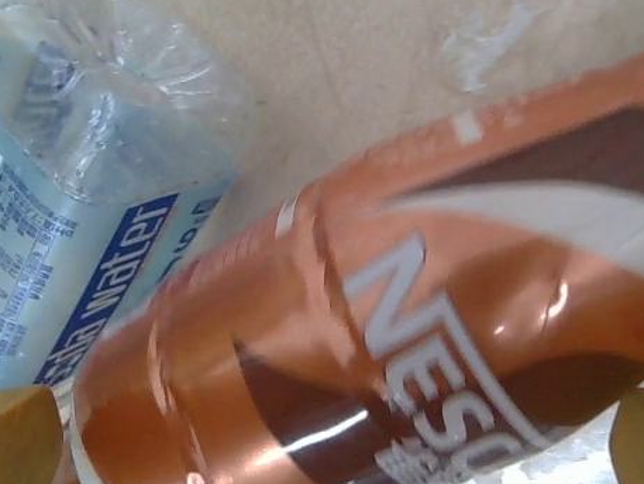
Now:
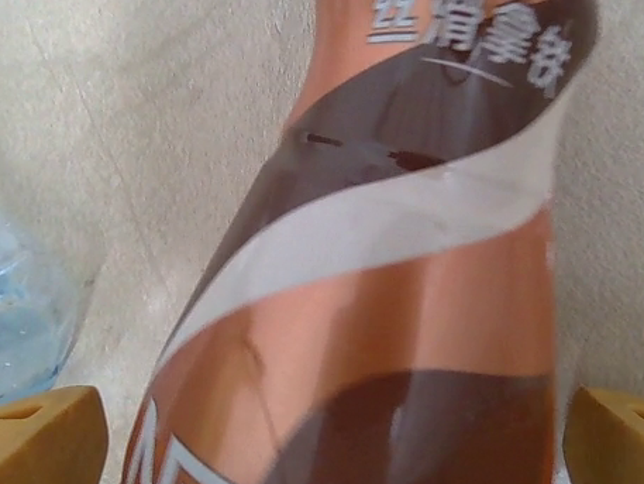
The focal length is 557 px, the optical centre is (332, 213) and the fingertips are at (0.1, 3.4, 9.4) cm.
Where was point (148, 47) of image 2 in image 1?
out of view
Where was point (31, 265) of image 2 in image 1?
[216, 76]
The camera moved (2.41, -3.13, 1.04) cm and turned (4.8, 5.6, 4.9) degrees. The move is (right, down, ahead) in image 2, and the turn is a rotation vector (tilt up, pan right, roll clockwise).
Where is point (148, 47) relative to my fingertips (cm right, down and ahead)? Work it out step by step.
In image 1: out of view, so can't triangulate
Depth ≈ 11.8 cm
Right of the camera = (x - centre x) * depth / focal length = (148 - 332) * 11.8 / 557 = -3.9 cm
Down from the camera = (y - centre y) * depth / focal length = (47 - 213) * 11.8 / 557 = -3.5 cm
Offset = (right, down, depth) - fingertips = (-3.9, -3.5, 11.8) - (0.1, 3.4, 9.4) = (-4.0, -6.9, 2.4) cm
Between the fingers? no
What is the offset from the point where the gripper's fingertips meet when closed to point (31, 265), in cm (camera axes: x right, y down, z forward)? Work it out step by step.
In image 1: (216, 76)
Lens distortion: small
Corrected for the turn = (216, 76) rotated by (-4.8, -5.6, -4.9) degrees = (151, 134)
Parallax in y = 134 - 265 = -131 px
Pixels from centre = 134 - 213 = -79 px
Depth = (focal length * move down - pixels from centre * move ahead) / parallax = (557 * (-3.13) - (-79) * 1.04) / (-131) = (-1743.41 - (-82.16)) / (-131) = -1661.25 / (-131) = 12.7 cm
Right of the camera = (x - centre x) * depth / focal length = (31 - 332) * 12.7 / 557 = -6.9 cm
Down from the camera = (y - centre y) * depth / focal length = (265 - 213) * 12.7 / 557 = 1.2 cm
Offset = (right, down, depth) - fingertips = (-6.9, 1.2, 12.7) - (0.1, 3.4, 9.4) = (-7.0, -2.2, 3.3) cm
Between the fingers? no
